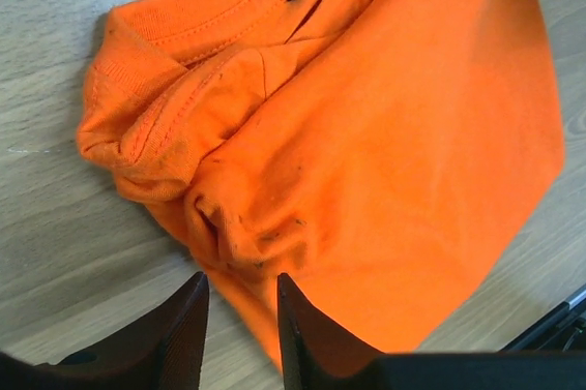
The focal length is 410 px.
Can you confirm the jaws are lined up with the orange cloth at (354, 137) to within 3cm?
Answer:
no
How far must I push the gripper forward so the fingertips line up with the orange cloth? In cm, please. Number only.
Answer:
5.6
